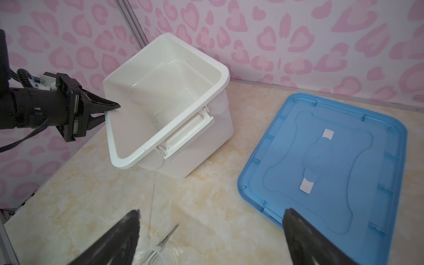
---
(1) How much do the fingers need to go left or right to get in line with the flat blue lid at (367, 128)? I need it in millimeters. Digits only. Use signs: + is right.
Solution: 366
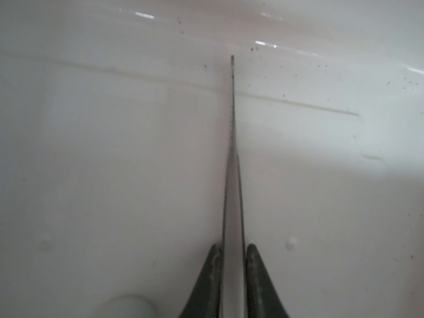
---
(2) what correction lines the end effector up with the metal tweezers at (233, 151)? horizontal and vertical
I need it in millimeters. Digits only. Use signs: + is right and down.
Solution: [1, -44]
